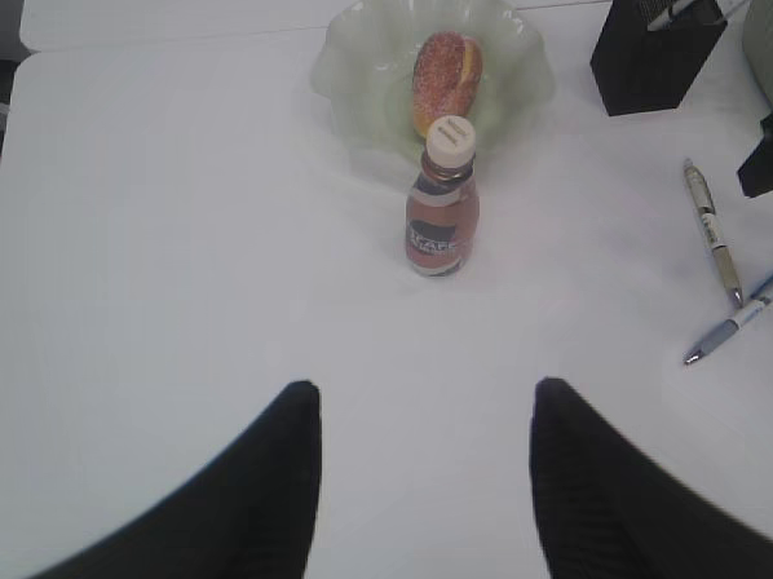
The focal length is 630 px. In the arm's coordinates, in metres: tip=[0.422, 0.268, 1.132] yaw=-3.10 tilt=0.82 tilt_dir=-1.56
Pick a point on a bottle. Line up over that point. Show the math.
Bottle: pixel (442, 202)
Spot straight below the gripper: (398, 532)
Gap right in the picture: about 0.025 m
Gap up in the picture: about 0.209 m
Picture right, in the arm's axes = (cos(yaw), sin(yaw)) = (cos(-3.10), sin(-3.10)) = (-0.999, -0.042)
Picture up, in the arm's axes = (-sin(yaw), cos(yaw)) = (0.042, -0.999)
Move = gap right * picture right + gap up * picture up = 0.025 * (-0.999, -0.042) + 0.209 * (0.042, -0.999) = (-0.016, -0.210) m
Target = tip + move = (0.422, 0.268) + (-0.016, -0.210) = (0.406, 0.058) m
Distance to move = sqrt((-0.016)^2 + (-0.210)^2) = 0.211 m
Lined up before moving (within 0.02 m)? 0.211 >= 0.02, so no
